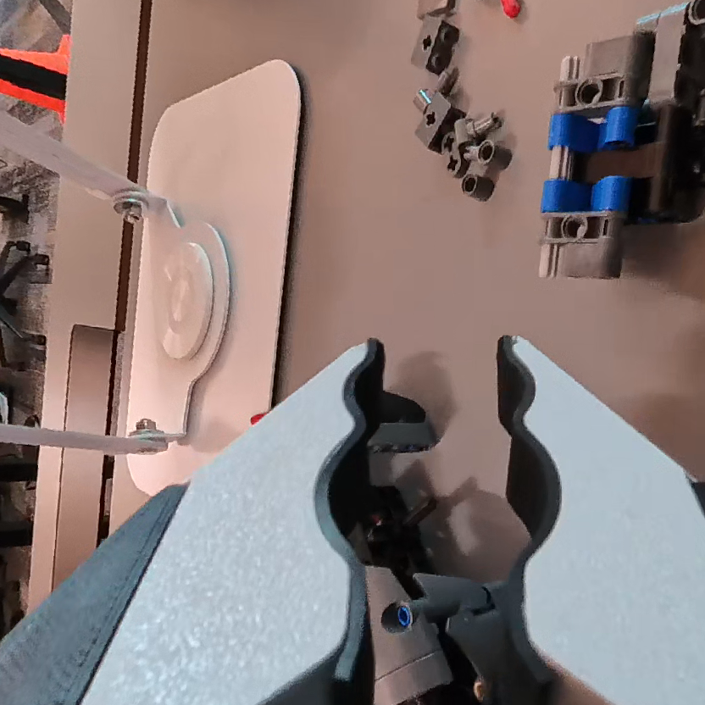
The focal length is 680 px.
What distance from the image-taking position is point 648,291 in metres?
0.174

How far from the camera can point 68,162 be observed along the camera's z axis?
0.377 metres

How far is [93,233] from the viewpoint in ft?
1.782

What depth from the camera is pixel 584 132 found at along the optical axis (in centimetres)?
17.4

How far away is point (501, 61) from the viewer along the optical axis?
225 millimetres

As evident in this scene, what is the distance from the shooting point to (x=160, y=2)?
18.40 inches

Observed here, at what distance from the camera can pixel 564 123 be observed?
0.174 m
